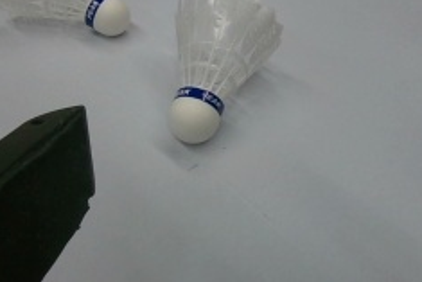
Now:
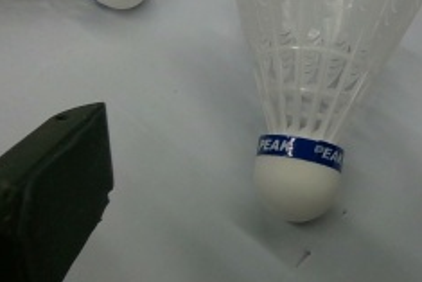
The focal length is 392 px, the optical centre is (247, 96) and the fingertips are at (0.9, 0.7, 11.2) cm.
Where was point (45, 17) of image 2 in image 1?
[58, 36]
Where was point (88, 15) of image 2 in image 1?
[86, 38]
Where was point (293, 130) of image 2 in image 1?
[195, 84]
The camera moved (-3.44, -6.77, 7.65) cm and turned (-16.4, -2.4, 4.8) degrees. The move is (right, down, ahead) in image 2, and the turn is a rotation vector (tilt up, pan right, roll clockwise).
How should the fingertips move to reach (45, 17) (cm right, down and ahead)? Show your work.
Match in image 1: (58, 36)
Lens distortion: small
With the camera's turn undone = (58, 36) rotated by (16.4, 2.4, -4.8) degrees = (54, -68)
Parallax in y = -68 − 17 = -85 px
Pixels from centre = -68 − 96 = -164 px
Depth = (focal length × move down − pixels from centre × move ahead) ÷ parallax = (392 × (-6.77) − (-164) × 7.65) ÷ (-85) = (-2653.84 − (-1254.6)) ÷ (-85) = -1399.24 ÷ (-85) = 16.5 cm
Right of the camera = (x − centre x) × depth ÷ focal length = (45 − 247) × 16.5 ÷ 392 = -8.5 cm
Down from the camera = (y − centre y) × depth ÷ focal length = (17 − 96) × 16.5 ÷ 392 = -3.3 cm
Offset = (right, down, depth) − fingertips = (-8.5, -3.3, 16.5) − (0.9, 0.7, 11.2) = (-9.4, -4.0, 5.3) cm
Between the fingers? no
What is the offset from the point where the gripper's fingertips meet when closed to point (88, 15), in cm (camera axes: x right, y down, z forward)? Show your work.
Match in image 1: (86, 38)
Lens distortion: small
With the camera's turn undone = (86, 38) rotated by (16.4, 2.4, -4.8) degrees = (83, -68)
Parallax in y = -68 − 15 = -83 px
Pixels from centre = -68 − 96 = -164 px
Depth = (focal length × move down − pixels from centre × move ahead) ÷ parallax = (392 × (-6.77) − (-164) × 7.65) ÷ (-83) = (-2653.84 − (-1254.6)) ÷ (-83) = -1399.24 ÷ (-83) = 16.9 cm
Right of the camera = (x − centre x) × depth ÷ focal length = (88 − 247) × 16.9 ÷ 392 = -6.9 cm
Down from the camera = (y − centre y) × depth ÷ focal length = (15 − 96) × 16.9 ÷ 392 = -3.5 cm
Offset = (right, down, depth) − fingertips = (-6.9, -3.5, 16.9) − (0.9, 0.7, 11.2) = (-7.8, -4.2, 5.7) cm
Between the fingers? no
